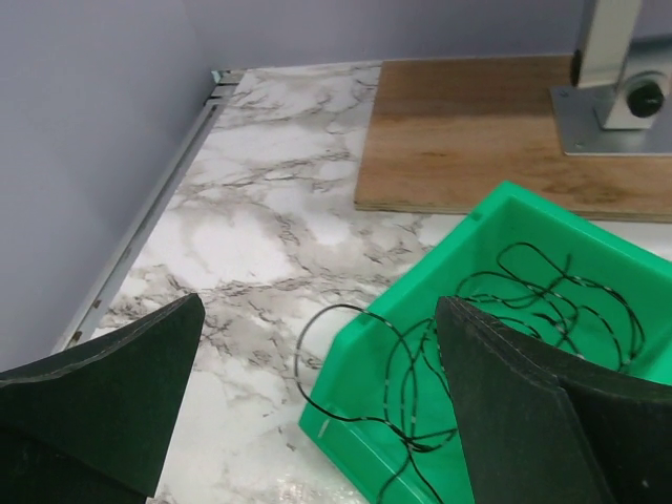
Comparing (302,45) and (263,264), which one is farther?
(302,45)

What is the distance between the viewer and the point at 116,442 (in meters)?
0.094

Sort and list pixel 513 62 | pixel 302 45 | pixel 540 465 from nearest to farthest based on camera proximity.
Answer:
pixel 540 465 < pixel 513 62 < pixel 302 45

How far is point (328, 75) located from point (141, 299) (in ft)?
1.103

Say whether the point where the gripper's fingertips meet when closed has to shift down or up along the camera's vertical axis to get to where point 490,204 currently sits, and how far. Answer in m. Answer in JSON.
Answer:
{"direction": "up", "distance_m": 0.049}

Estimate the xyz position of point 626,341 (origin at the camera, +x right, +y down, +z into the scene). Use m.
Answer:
(0.164, 0.048, 0.232)

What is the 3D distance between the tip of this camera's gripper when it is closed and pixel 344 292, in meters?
0.159

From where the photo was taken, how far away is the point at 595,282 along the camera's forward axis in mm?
227

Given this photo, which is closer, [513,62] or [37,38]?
[37,38]

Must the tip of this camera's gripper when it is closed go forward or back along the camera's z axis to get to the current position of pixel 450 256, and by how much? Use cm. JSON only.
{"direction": "forward", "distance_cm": 7.2}

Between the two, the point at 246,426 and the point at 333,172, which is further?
the point at 333,172

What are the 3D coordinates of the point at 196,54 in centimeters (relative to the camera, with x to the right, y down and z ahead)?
(-18.3, -26.2, 52.7)

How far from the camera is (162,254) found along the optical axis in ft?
1.164

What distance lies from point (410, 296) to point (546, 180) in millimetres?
193

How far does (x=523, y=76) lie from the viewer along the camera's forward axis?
1.370 feet

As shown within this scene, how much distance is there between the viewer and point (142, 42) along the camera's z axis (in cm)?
43.3

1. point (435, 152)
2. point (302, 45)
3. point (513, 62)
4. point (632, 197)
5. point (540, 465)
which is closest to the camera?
point (540, 465)

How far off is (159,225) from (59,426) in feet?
1.081

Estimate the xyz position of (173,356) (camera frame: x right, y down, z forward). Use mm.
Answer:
(-51, 30, 125)

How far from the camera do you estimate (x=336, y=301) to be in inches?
11.93

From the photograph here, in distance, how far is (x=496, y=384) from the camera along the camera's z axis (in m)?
0.102

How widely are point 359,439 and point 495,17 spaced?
18.12 inches

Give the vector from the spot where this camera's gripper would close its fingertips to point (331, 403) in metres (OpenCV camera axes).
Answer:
(0.003, 0.056, 0.061)

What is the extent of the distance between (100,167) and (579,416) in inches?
17.09

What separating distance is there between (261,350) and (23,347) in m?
0.202

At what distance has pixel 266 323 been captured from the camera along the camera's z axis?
0.300 meters

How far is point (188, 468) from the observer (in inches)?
9.73
